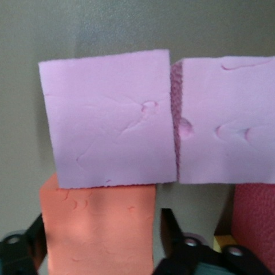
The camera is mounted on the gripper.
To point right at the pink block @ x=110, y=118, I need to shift 0.5 cm to the right and 7.7 cm up.
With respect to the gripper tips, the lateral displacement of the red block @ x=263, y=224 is 9.5 cm to the right.
